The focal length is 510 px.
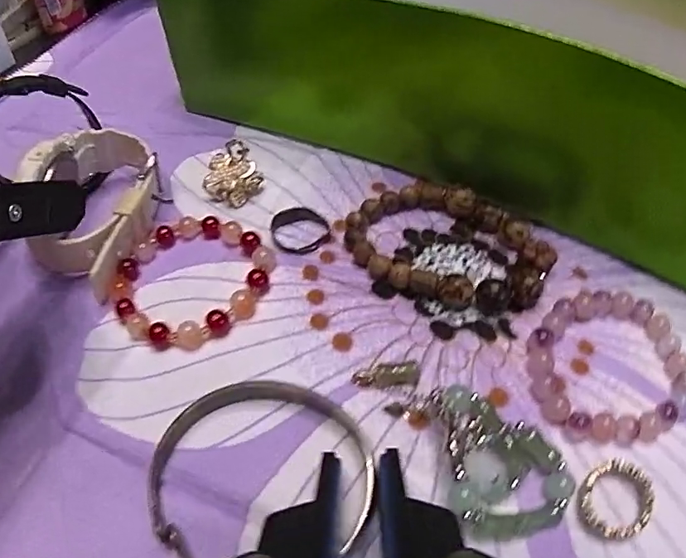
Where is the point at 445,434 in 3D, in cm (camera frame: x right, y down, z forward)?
(2.7, 4.0, 12.7)

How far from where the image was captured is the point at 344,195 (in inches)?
7.77

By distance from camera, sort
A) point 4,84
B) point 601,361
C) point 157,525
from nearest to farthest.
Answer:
1. point 157,525
2. point 601,361
3. point 4,84

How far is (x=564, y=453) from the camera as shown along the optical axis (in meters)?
0.123

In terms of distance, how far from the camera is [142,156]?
0.668 feet

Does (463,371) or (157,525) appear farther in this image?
(463,371)

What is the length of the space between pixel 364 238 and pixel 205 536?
4.21 inches

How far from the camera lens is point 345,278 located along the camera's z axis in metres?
0.169

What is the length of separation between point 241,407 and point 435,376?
0.056 metres

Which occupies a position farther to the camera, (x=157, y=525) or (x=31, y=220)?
(x=31, y=220)

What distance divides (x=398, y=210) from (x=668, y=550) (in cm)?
14.6

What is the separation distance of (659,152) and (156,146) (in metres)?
0.214

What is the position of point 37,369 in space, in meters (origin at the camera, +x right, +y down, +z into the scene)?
(-0.107, 0.029, 0.153)

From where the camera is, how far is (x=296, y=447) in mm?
131

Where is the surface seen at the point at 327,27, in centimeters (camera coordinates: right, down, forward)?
(-0.6, -9.2, 17.0)

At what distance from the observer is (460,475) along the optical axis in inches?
4.55

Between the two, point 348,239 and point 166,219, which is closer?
point 348,239

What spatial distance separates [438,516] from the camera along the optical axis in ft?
0.300

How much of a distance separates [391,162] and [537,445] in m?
0.124

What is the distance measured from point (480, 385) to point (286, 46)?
145 millimetres

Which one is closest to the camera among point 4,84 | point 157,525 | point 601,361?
point 157,525

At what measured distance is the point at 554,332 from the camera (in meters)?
0.145

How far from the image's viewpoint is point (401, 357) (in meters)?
0.148
